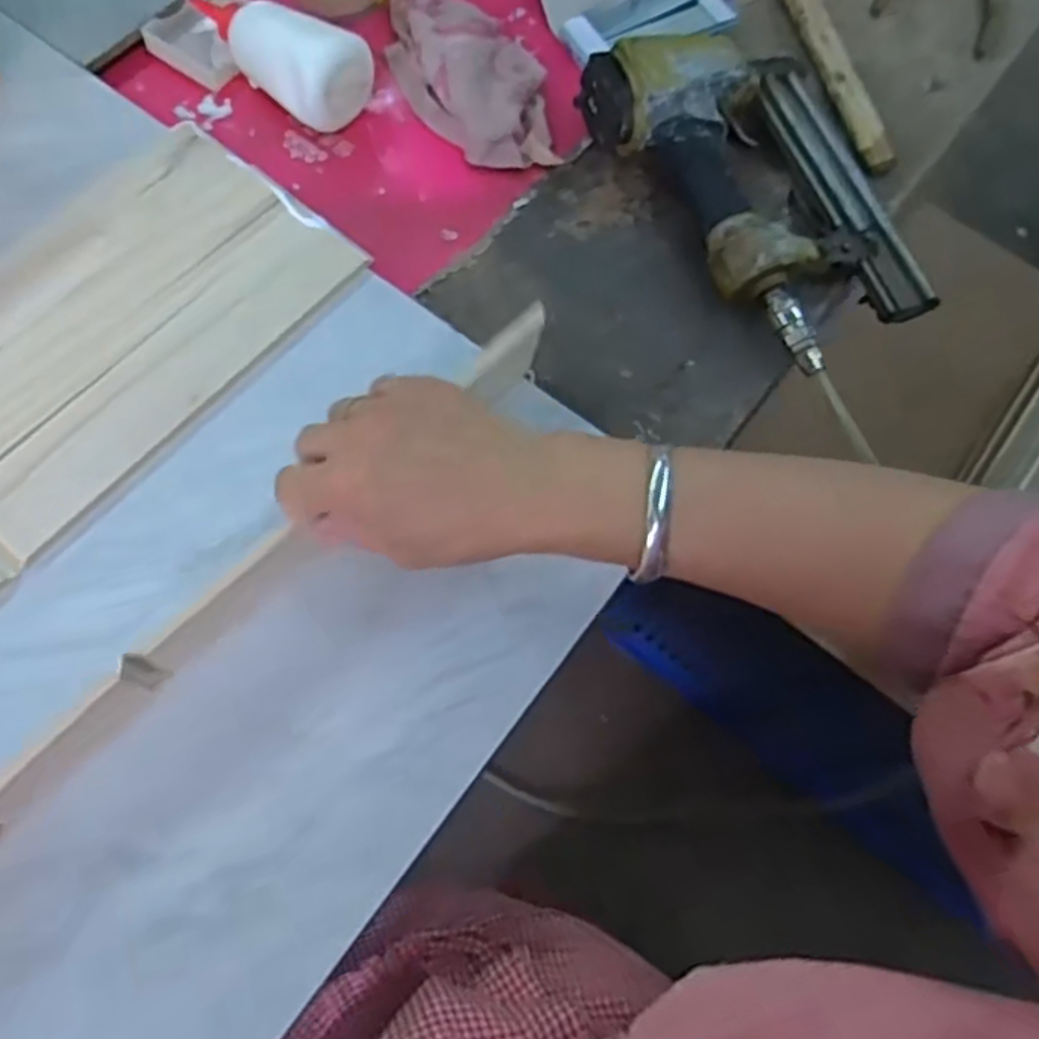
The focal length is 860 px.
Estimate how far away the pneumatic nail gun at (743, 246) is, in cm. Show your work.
Opposite edges: (644, 37), (884, 323)
Actual size: about 24.5 cm
Size in pixels = sqrt((884 - 644)^2 + (323 - 37)^2) = 373 px
Depth = focal length * actual size / size in pixels = 860 * 24.5 / 373 = 56.5 cm
